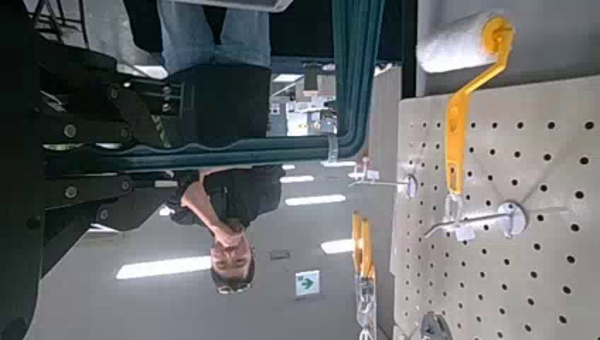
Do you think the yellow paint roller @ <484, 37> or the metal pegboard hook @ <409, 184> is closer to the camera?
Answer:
The yellow paint roller
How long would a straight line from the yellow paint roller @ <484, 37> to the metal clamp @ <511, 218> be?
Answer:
7.3in
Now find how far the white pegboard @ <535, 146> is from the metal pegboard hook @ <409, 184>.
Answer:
8.0in
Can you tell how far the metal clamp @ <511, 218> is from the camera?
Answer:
12.4in
